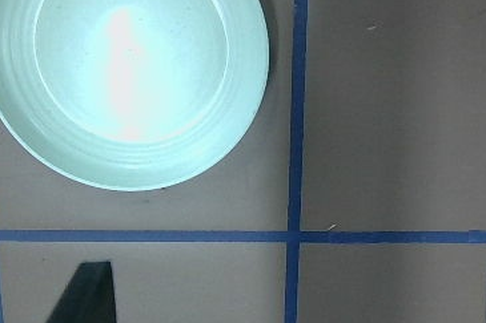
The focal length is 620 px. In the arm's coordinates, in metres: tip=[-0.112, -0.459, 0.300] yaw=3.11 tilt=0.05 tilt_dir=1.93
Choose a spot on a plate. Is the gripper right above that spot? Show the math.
Plate: pixel (123, 45)
Going straight down, the gripper lands at: (272, 70)
Gap right in the picture ≈ -0.105 m
Gap up in the picture ≈ 0.021 m
Picture right, in the arm's axes = (cos(yaw), sin(yaw)) = (cos(3.11), sin(3.11)) = (-1.000, 0.032)
Picture up, in the arm's axes = (-sin(yaw), cos(yaw)) = (-0.032, -1.000)
Move = gap right × picture right + gap up × picture up = -0.105 × (-1.000, 0.032) + 0.021 × (-0.032, -1.000) = (0.104, -0.024) m
New position = tip + move = (-0.112, -0.459) + (0.104, -0.024) = (-0.008, -0.483) m
Distance to move = √(0.104² + (-0.024)²) = 0.107 m
Lined up (within 0.02 m)? 0.107 ≥ 0.02, so no
